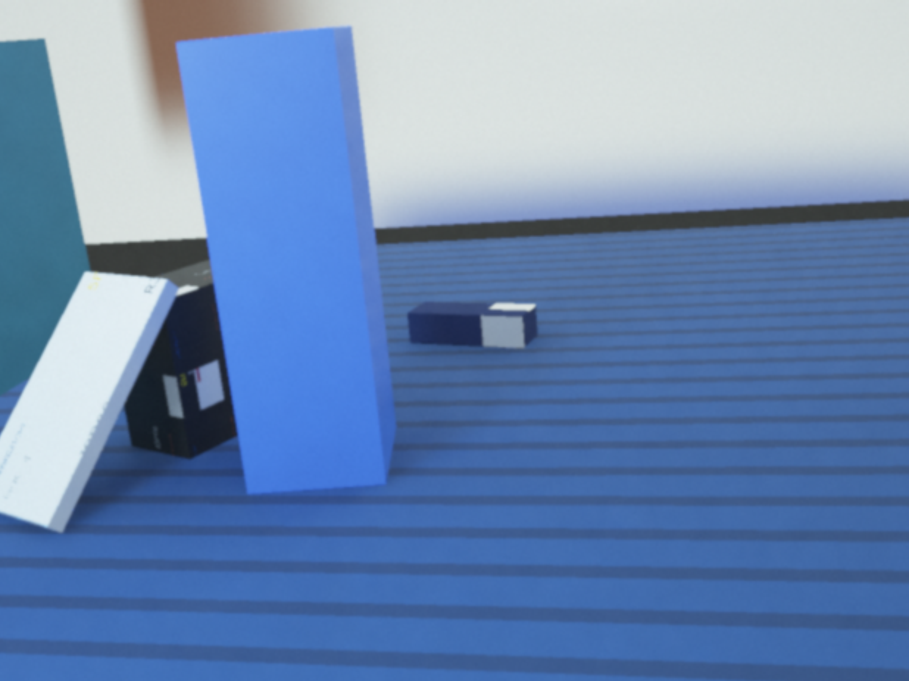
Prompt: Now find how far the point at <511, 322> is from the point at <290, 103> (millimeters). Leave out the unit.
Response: 325

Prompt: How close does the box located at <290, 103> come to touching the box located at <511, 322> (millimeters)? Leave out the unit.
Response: 169

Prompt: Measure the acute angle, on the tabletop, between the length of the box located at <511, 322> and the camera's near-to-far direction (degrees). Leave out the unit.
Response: 65

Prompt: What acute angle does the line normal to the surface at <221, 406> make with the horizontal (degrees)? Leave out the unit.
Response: 0

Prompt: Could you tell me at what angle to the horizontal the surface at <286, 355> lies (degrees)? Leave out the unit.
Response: 90

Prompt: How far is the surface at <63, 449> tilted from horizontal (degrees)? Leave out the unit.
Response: 45

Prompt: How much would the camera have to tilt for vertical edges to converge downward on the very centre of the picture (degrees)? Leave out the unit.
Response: 73

